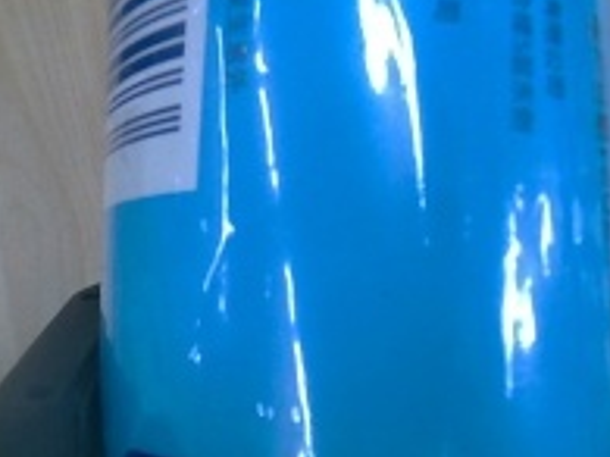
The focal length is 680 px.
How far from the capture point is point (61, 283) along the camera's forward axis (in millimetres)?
156

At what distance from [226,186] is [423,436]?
24mm

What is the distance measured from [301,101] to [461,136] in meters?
0.012

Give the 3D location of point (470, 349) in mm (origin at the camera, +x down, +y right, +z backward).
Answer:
(9, 12, -51)

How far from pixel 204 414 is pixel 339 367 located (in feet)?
0.038

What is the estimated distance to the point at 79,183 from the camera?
16.3cm

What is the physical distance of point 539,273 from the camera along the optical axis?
0.173 feet

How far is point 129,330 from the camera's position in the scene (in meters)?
0.057

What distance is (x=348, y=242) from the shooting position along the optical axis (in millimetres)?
51

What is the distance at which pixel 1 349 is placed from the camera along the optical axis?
15.3 centimetres

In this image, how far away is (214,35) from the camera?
0.179ft

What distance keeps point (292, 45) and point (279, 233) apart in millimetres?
14

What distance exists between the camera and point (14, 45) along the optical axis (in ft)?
0.564

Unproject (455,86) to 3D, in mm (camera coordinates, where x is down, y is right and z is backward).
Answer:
(-10, 11, -52)

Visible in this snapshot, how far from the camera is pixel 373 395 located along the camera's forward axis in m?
0.050

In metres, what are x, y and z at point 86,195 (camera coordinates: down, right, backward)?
(-0.008, -0.052, -0.162)

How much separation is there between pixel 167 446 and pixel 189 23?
0.034 metres
